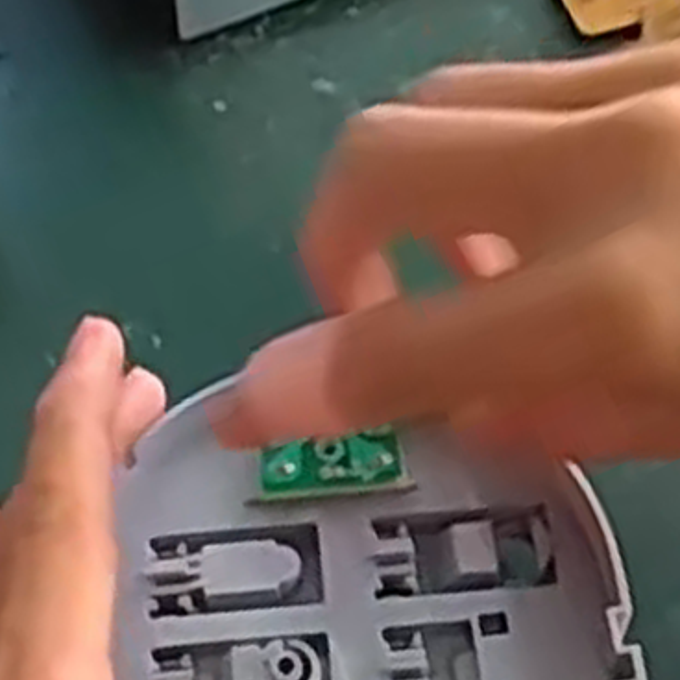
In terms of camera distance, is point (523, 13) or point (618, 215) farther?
point (523, 13)

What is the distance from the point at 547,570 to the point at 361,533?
0.038 m

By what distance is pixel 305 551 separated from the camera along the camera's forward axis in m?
0.290

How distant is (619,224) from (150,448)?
0.119 metres

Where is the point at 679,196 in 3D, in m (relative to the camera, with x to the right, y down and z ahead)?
(0.049, -0.021, 0.215)

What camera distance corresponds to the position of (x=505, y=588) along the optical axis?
0.285 metres

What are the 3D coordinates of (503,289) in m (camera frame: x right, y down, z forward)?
(0.025, -0.008, 0.228)

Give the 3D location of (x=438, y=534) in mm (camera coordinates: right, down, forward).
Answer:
(20, 40, 295)

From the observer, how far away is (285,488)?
29.6 cm

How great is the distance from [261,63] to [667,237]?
0.187 meters

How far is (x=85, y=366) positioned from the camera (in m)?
0.264

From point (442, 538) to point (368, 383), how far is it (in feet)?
0.208

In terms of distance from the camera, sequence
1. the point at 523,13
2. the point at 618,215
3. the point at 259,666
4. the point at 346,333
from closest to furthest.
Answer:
the point at 618,215 → the point at 346,333 → the point at 259,666 → the point at 523,13

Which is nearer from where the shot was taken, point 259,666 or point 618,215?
point 618,215

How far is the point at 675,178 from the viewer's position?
21.6 cm

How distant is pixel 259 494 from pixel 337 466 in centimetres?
1.7

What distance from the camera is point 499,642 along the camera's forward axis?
281 millimetres

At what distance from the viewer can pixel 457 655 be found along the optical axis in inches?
11.04

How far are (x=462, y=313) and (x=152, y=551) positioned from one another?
0.313ft

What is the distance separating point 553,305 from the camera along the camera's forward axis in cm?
22.4

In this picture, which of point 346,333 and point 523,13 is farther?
point 523,13

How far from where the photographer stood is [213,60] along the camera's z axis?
15.00 inches

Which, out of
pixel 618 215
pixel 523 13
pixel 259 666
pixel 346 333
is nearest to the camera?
pixel 618 215
